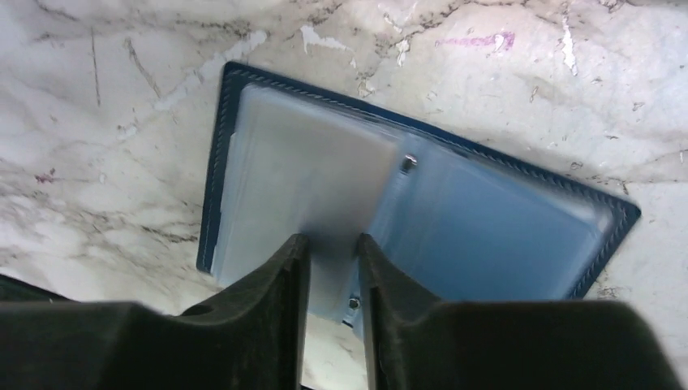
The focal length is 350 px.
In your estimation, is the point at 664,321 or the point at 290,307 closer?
the point at 290,307

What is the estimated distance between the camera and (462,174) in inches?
5.44

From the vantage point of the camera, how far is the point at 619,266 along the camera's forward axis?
0.142 meters

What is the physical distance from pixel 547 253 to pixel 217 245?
0.149 metres

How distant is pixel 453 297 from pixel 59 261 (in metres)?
0.213

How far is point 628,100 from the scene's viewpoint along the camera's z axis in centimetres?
12.1

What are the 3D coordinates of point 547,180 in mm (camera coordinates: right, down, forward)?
(77, -6, 135)

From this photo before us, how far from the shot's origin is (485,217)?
142mm

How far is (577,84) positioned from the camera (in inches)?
4.82

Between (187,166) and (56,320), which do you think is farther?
(187,166)

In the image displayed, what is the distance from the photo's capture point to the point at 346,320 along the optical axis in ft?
0.575

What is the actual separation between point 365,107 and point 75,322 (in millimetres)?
119

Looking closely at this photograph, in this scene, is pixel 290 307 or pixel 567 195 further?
pixel 567 195

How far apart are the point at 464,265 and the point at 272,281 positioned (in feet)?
0.301

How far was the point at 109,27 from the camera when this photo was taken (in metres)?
0.143

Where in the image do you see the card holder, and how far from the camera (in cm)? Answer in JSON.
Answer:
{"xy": [487, 236], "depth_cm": 14.4}

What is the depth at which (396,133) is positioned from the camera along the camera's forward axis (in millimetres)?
138

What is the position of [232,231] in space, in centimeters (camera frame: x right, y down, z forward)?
(-5.5, 1.7, 16.9)
